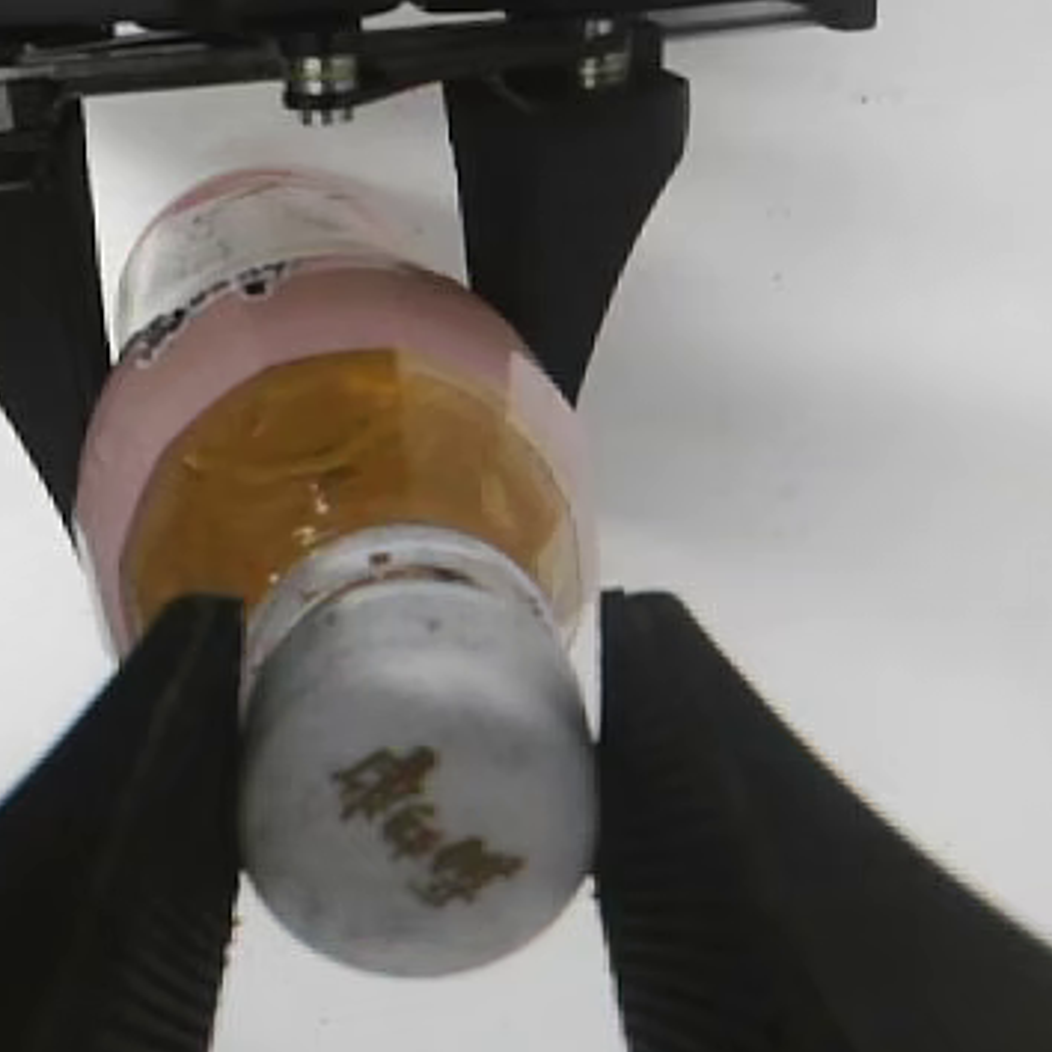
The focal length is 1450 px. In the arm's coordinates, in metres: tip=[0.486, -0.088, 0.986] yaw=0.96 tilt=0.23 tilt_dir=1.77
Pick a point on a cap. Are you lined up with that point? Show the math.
Cap: pixel (414, 783)
Going straight down, the gripper lands at: (427, 710)
Offset right in the picture ≈ -0.002 m
Offset up in the picture ≈ -0.002 m
Picture right, in the arm's axes = (cos(yaw), sin(yaw)) = (cos(0.96), sin(0.96)) = (0.574, 0.819)
Picture up, in the arm's axes = (-sin(yaw), cos(yaw)) = (-0.819, 0.574)
Move = offset right * picture right + offset up * picture up = -0.002 * (0.574, 0.819) + (-0.002) * (-0.819, 0.574) = (0.000, -0.003) m
Target = tip + move = (0.486, -0.088) + (0.000, -0.003) = (0.486, -0.091) m
Distance to move = sqrt(0.000^2 + (-0.003)^2) = 0.003 m
Lined up (within 0.02 m)? 0.003 < 0.02, so yes
